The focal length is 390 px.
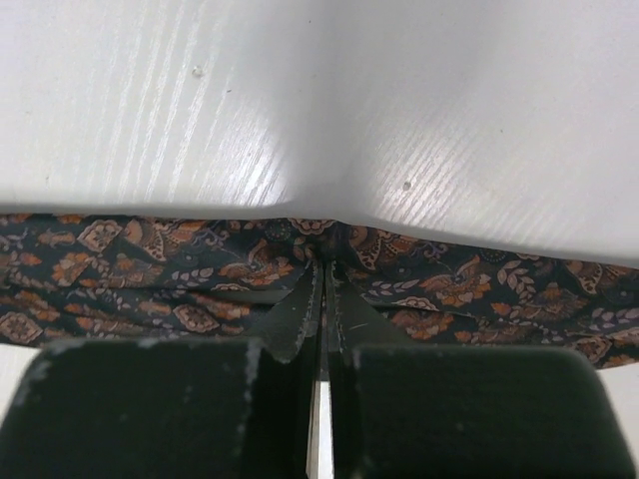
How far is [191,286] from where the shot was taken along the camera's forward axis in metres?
0.167

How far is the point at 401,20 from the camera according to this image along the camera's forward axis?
0.422 ft

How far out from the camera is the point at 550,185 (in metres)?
0.153

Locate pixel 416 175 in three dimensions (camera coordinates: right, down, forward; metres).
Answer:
(0.033, -0.028, 0.152)

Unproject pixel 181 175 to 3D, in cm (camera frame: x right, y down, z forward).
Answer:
(-6.1, -2.8, 15.2)

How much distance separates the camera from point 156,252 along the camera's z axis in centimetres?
16.1

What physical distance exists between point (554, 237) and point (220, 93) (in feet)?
0.481

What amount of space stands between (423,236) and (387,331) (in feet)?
0.263

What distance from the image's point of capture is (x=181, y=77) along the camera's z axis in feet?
0.456

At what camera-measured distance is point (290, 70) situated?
0.138m

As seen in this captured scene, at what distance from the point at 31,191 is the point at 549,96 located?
20.7 cm

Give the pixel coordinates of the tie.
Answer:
(151,269)

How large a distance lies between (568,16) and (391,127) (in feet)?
0.221

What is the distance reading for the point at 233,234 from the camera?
15.8 cm

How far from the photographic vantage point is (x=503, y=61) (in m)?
0.133

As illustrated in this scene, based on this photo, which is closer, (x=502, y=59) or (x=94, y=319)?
(x=502, y=59)

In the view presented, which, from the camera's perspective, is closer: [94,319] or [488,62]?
[488,62]
